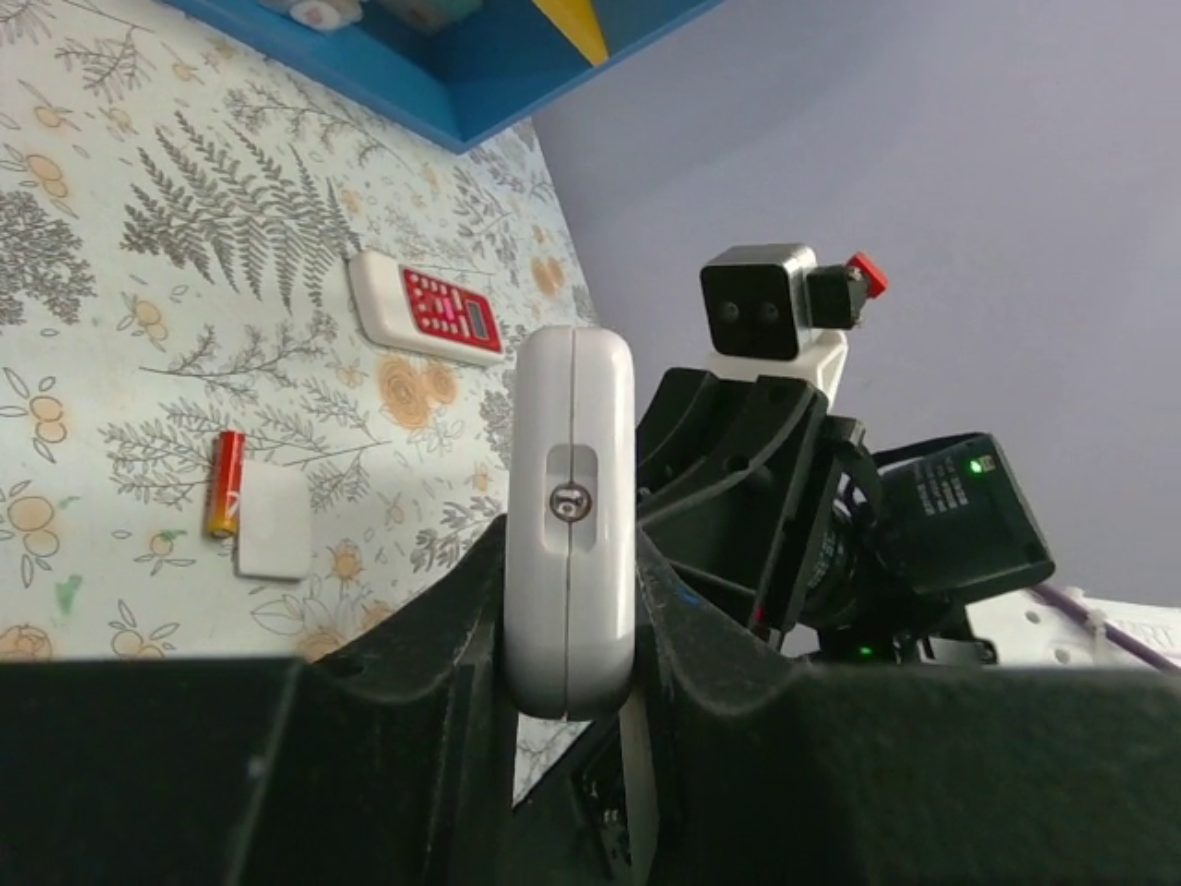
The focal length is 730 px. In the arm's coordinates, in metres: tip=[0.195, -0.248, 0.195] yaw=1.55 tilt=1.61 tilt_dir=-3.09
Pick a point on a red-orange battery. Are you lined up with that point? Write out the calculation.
Red-orange battery: at (231, 442)
Spot straight below the gripper: (49, 710)
Gap right in the image ≈ 0.009 m
Gap up in the image ≈ 0.112 m
Image right, in the arm's axes = (cos(yaw), sin(yaw)) = (cos(1.55), sin(1.55)) = (0.021, 1.000)
Image up, in the arm's axes = (-sin(yaw), cos(yaw)) = (-1.000, 0.021)
Move = gap right × image right + gap up × image up = 0.009 × (0.021, 1.000) + 0.112 × (-1.000, 0.021) = (-0.112, 0.011) m
Target = tip + move = (0.195, -0.248) + (-0.112, 0.011) = (0.083, -0.237) m
Length of the move = √((-0.112)² + 0.011²) = 0.113 m
Lined up (within 0.02 m)? 0.113 ≥ 0.02, so no
